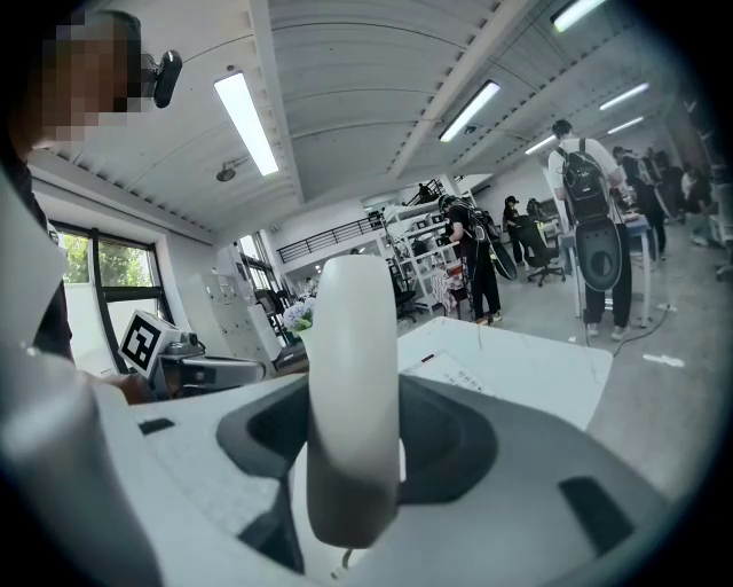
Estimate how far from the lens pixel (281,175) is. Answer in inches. approximately 82.9 inches
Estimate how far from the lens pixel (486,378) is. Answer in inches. approximately 13.3 inches
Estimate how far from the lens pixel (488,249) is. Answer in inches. approximately 60.1 inches
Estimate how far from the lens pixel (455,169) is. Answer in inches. approximately 132.9 inches
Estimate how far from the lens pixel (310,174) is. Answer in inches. approximately 94.7 inches
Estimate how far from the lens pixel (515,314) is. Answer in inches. approximately 64.3 inches
